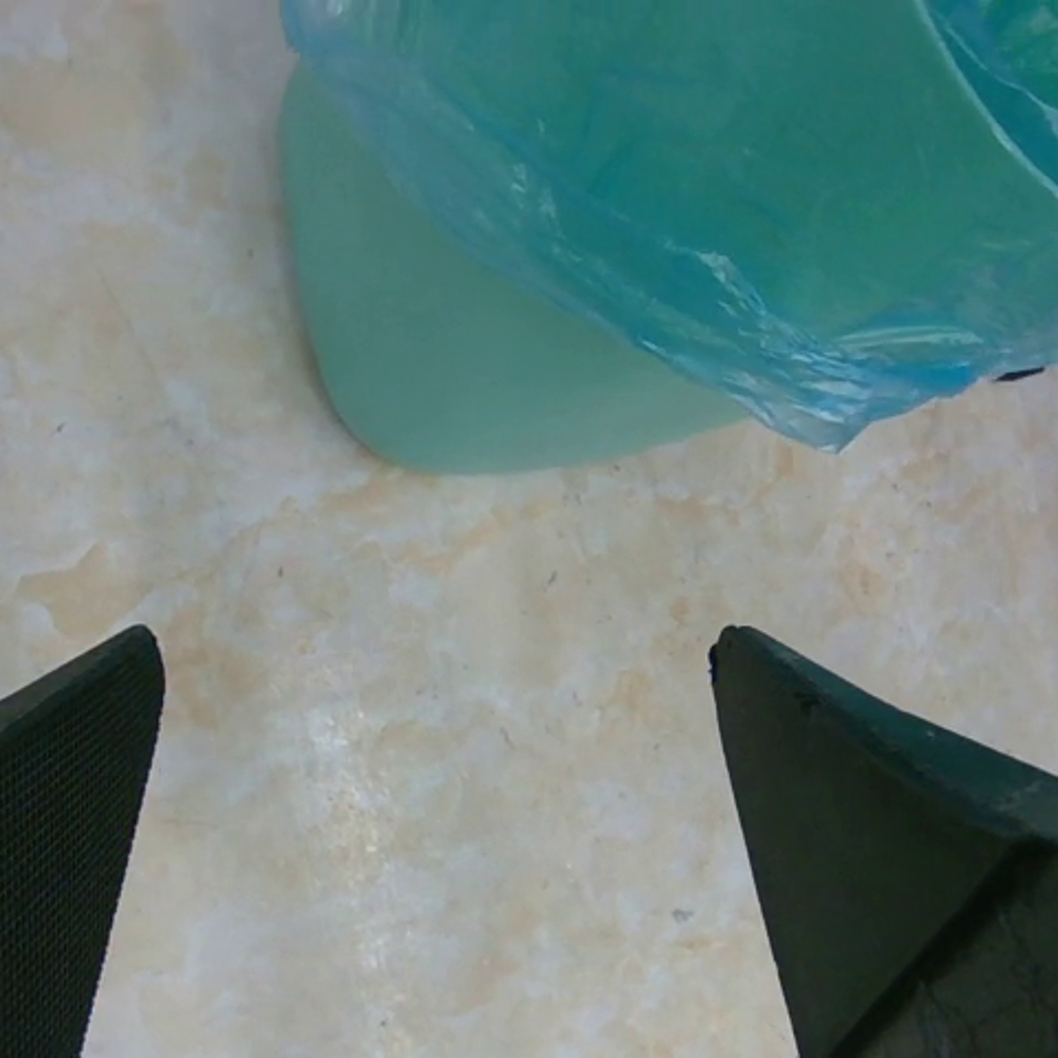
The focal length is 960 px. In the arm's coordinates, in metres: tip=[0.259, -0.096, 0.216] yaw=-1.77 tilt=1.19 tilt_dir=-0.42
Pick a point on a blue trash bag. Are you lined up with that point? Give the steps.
Blue trash bag: pixel (873, 203)
Where the gripper would land if lowered straight down: (160, 723)
Gap right in the picture ≈ 0.064 m
Gap up in the picture ≈ 0.076 m
Picture right, in the arm's axes = (cos(yaw), sin(yaw)) = (cos(-1.77), sin(-1.77)) = (-0.198, -0.980)
Picture up, in the arm's axes = (-sin(yaw), cos(yaw)) = (0.980, -0.198)
Move = gap right × picture right + gap up × picture up = 0.064 × (-0.198, -0.980) + 0.076 × (0.980, -0.198) = (0.062, -0.078) m
New position = tip + move = (0.259, -0.096) + (0.062, -0.078) = (0.321, -0.174) m
Distance to move = √(0.062² + (-0.078)²) = 0.100 m
Lined up (within 0.02 m)? 0.100 ≥ 0.02, so no
